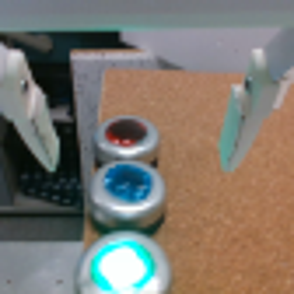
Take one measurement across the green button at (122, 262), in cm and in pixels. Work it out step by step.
True size ≈ 6.0 cm
Edge pixels: (82, 262), (166, 262)
Apparent size = 166 − 82 = 84 px
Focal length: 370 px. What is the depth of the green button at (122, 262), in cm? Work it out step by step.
Distance from the camera = focal length × true size / apparent size = 370 × 6.0 / 84 = 26.4 cm
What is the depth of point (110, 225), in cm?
31.0
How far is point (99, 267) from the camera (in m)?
0.261
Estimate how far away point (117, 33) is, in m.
1.534
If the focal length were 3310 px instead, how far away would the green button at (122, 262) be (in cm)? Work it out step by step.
Distance from the camera = focal length × true size / apparent size = 3310 × 6.0 / 84 = 236.4 cm
